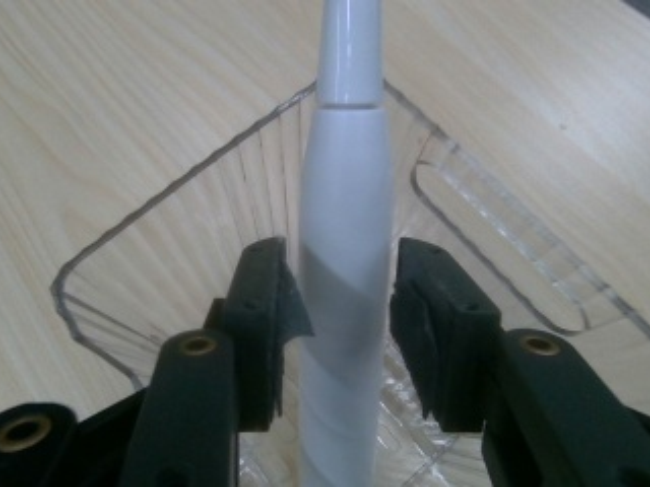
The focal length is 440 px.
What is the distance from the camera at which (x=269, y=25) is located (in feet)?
0.880

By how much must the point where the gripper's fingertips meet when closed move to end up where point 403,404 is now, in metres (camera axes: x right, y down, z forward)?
(0.031, 0.062, 0.076)

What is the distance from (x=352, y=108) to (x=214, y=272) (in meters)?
0.142

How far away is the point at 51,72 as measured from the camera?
244mm

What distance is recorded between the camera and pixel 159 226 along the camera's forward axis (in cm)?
21.3

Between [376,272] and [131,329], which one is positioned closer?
[376,272]

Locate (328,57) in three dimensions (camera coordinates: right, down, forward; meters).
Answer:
(0.000, -0.035, 0.082)

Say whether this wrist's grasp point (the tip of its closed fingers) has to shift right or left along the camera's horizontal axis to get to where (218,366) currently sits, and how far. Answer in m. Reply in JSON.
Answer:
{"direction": "left", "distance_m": 0.018}

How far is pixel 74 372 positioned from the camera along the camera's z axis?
0.606 feet

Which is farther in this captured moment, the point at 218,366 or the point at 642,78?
the point at 642,78

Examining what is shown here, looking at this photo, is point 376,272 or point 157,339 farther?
point 157,339

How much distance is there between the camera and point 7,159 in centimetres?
22.1

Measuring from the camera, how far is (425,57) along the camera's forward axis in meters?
0.267

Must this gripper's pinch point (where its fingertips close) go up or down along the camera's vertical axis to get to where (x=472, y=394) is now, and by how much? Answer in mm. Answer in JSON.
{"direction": "down", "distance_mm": 19}

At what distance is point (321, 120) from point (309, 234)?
0.072 ft

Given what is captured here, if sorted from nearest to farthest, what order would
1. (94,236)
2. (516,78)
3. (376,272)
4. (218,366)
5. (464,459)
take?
1. (218,366)
2. (376,272)
3. (464,459)
4. (94,236)
5. (516,78)

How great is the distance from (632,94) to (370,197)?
263 mm

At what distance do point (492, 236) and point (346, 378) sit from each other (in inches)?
6.18

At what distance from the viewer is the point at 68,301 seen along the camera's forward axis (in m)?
0.195

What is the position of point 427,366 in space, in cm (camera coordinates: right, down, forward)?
(1.8, 2.2, 8.1)

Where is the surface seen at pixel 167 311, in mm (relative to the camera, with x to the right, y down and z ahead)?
(-72, 31, 198)

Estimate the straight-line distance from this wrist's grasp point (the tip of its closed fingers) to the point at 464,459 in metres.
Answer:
0.123

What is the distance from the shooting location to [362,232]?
86 mm

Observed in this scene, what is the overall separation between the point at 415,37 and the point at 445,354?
0.811 ft

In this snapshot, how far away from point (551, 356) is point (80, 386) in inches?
7.31

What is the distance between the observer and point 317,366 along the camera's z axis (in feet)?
0.309

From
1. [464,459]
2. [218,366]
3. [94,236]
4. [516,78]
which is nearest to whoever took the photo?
[218,366]
